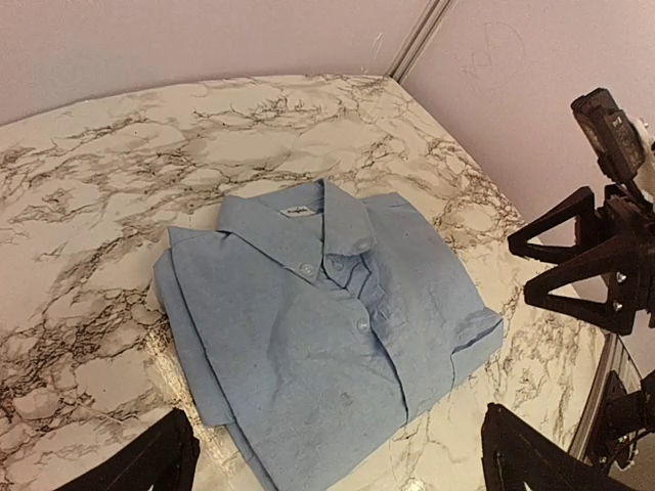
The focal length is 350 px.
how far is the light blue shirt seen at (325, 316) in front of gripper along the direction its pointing about 17.0 cm
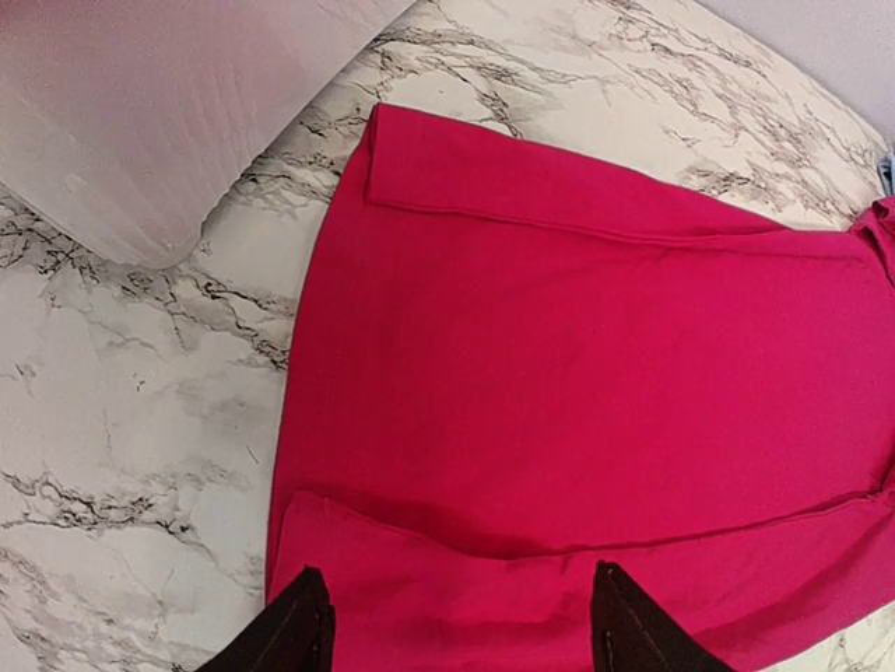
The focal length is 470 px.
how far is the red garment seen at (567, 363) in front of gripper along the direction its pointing about 13.0 cm
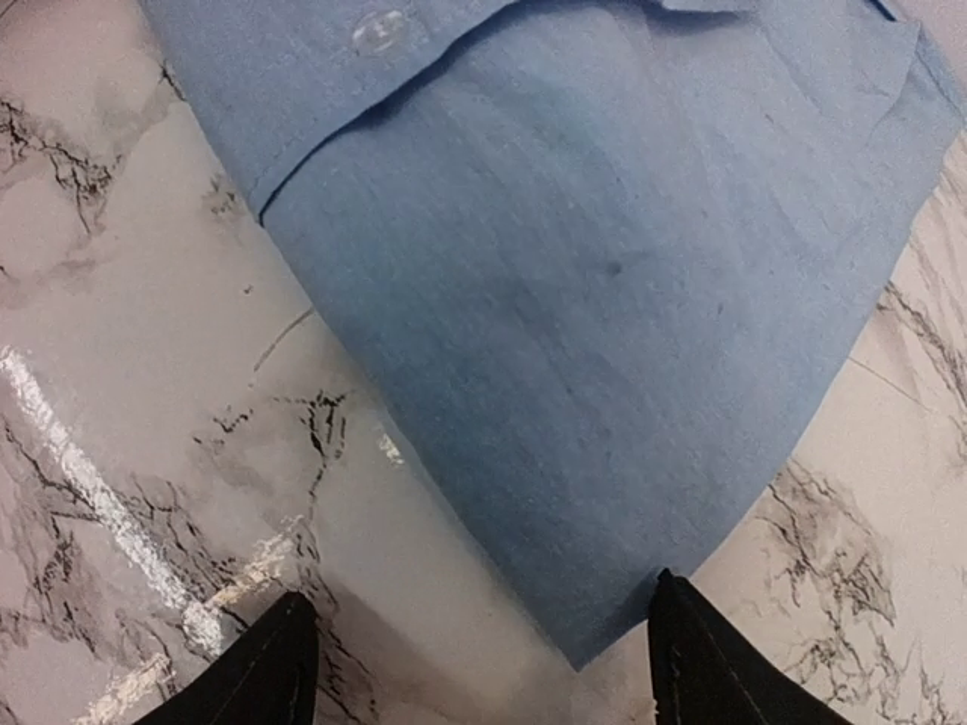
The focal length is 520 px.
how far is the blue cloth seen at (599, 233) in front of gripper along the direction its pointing about 3.6 cm
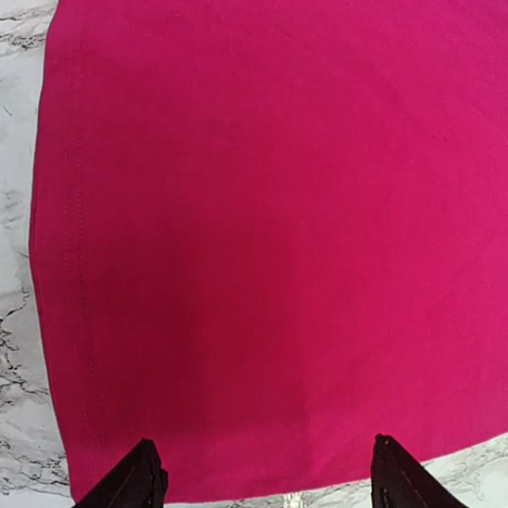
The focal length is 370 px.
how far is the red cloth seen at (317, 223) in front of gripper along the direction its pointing about 8.5 cm
